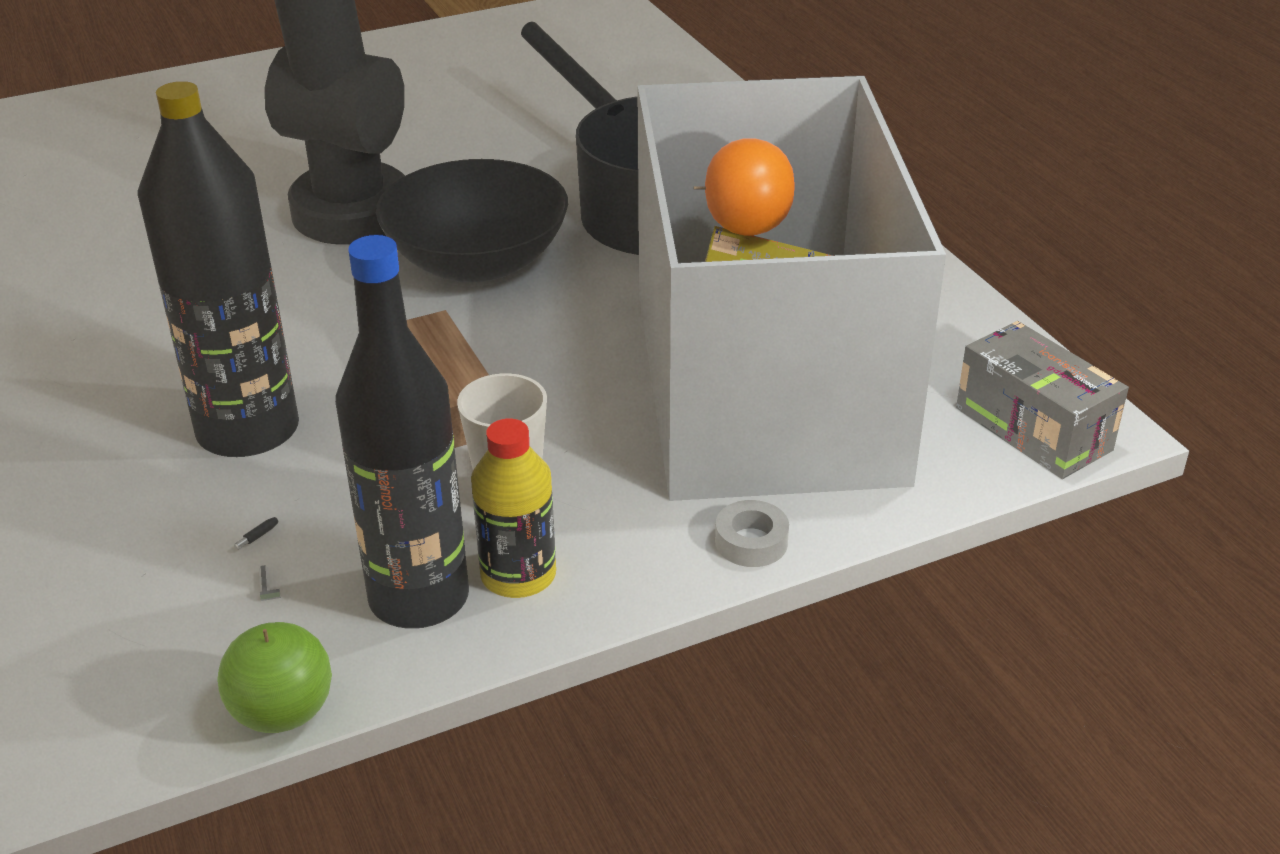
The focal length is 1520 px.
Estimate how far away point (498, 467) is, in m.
1.074
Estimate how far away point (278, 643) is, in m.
1.004
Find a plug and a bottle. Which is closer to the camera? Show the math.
Plug: pixel (257, 532), depth: about 118.3 cm
Bottle: pixel (399, 454), depth: about 100.9 cm
Compare the depths: 100.9 < 118.3
Closer to the camera: bottle
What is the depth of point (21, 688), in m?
1.066
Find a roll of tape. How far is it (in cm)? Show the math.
Pixel: (747, 546)
Endpoints: (715, 533), (788, 533)
Apparent size = 788 - 715 = 73 px
Actual size: about 5.6 cm
Depth = focal length * actual size / apparent size = 1520 * 5.6 / 73 = 116.6 cm
